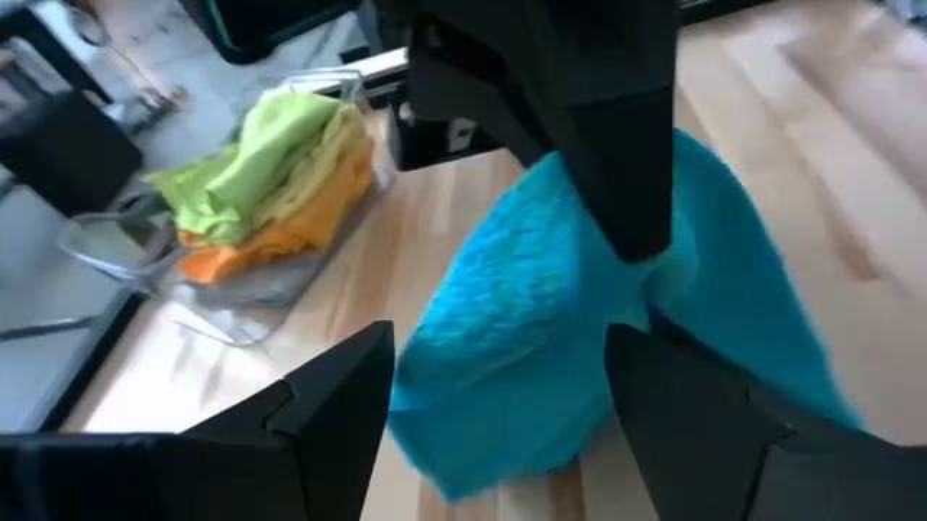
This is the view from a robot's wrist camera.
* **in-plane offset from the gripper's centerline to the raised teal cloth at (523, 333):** right 0.1 centimeters, then up 1.1 centimeters
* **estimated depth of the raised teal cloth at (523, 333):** 9.3 centimeters
